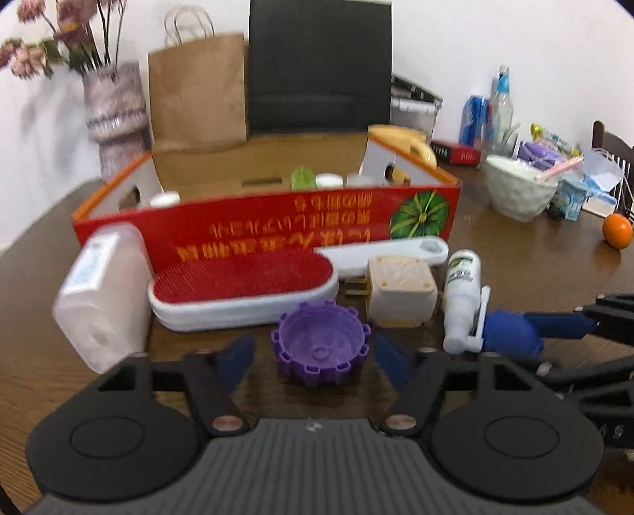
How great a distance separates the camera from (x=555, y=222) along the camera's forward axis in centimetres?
35.9

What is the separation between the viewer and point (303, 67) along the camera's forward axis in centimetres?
42.8

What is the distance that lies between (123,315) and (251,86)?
44.6 centimetres

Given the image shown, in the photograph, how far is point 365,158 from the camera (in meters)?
0.424

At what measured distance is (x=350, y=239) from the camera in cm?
23.7

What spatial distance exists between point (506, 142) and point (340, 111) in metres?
0.403

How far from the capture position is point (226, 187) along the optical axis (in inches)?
15.89

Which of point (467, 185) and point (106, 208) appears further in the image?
point (467, 185)

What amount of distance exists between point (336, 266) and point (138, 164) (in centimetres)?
28.8

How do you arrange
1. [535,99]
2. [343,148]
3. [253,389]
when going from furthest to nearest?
[535,99] → [343,148] → [253,389]

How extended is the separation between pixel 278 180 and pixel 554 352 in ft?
1.309

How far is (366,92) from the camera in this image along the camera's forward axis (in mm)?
461

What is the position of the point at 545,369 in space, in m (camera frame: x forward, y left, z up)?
(0.106, -0.113, -0.052)

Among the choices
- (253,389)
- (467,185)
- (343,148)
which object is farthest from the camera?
(467,185)

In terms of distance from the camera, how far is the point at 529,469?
0.035m

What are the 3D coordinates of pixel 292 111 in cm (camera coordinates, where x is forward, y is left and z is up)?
(46.8, 4.1, 26.7)

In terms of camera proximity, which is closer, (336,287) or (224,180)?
(336,287)

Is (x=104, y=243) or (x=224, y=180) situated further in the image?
(x=224, y=180)

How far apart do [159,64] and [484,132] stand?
2.382 ft

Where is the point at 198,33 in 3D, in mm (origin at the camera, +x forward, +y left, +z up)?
(432, 239, 473)

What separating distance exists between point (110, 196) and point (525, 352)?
14.55 inches

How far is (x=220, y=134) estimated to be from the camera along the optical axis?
1.622 ft

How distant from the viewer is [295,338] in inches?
6.16
